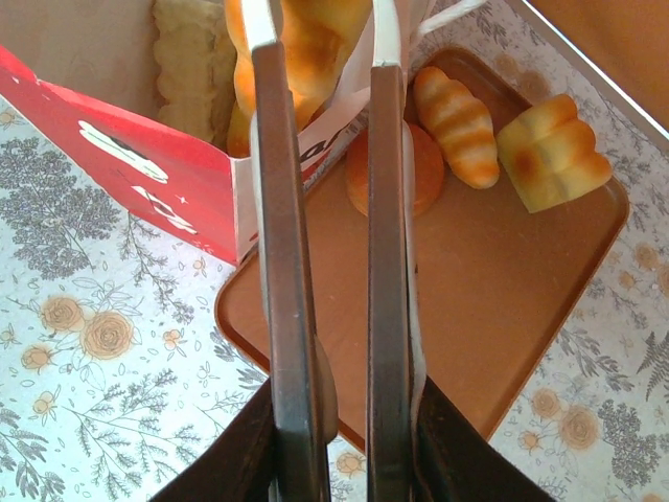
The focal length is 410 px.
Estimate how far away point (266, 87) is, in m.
0.087
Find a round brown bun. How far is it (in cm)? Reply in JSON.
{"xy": [429, 162], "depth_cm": 36.3}
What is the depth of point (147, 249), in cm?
35.4
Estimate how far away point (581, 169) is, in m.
0.352
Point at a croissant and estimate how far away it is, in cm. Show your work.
Pixel: (456, 117)
Edge pixels: (423, 68), (496, 180)
Span in pixels = sqrt((496 - 423)^2 + (180 - 68)^2) = 134 px
Real span ≈ 13.2 cm
Distance from the camera = focal length * real span / span in pixels = 410 * 13.2 / 134 = 40.4 cm
